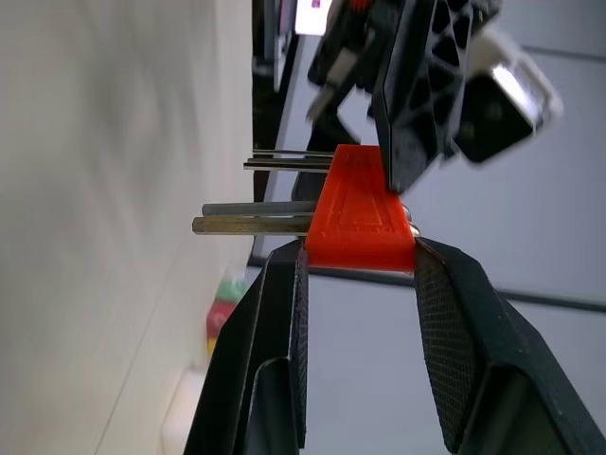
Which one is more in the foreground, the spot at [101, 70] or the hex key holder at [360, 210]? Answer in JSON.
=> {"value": "hex key holder at [360, 210]"}
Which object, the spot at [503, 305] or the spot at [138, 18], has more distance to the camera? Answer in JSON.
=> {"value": "spot at [138, 18]"}
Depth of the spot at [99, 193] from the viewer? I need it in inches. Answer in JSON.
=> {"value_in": 8.5}
